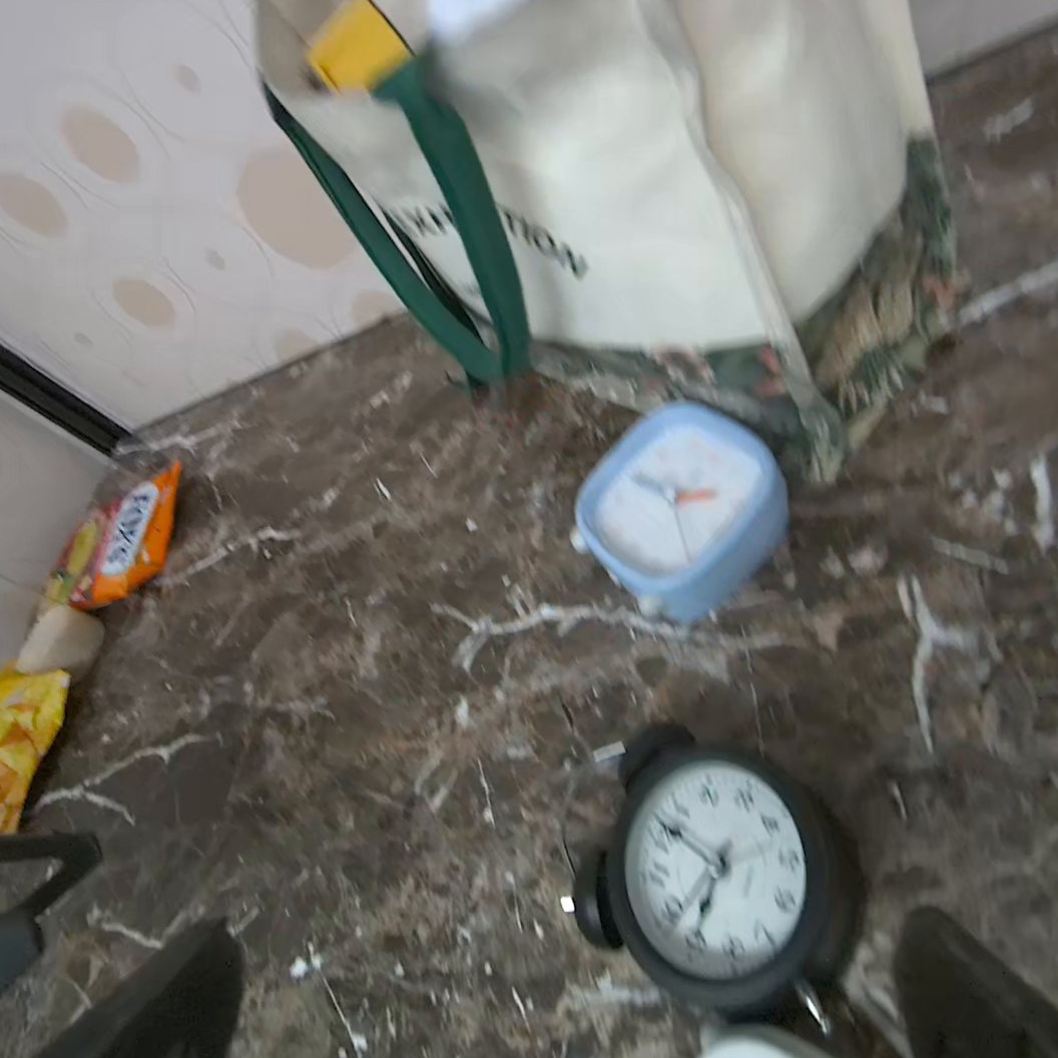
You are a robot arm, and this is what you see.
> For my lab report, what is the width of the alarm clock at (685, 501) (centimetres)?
In reality, the alarm clock at (685, 501) is 9.2 cm wide.
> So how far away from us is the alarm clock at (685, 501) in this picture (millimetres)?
The range from the camera to the alarm clock at (685, 501) is 330 mm.
